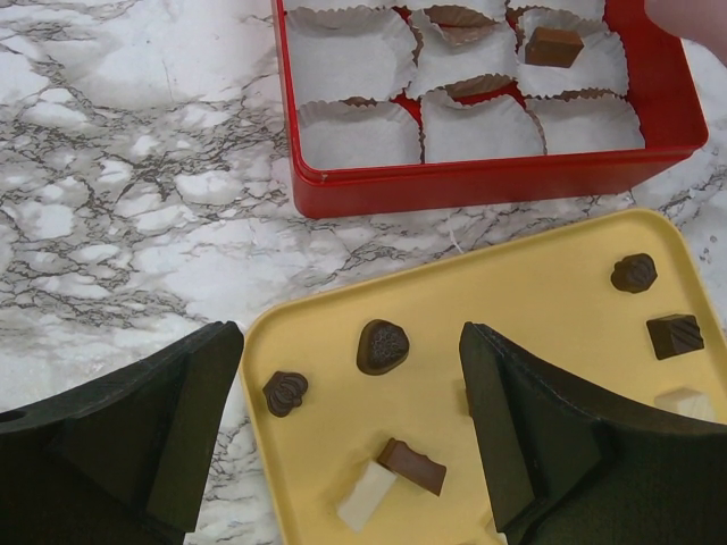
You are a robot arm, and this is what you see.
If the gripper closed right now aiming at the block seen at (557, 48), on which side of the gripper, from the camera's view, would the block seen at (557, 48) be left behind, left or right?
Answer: right
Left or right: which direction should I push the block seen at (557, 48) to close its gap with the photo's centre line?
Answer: left
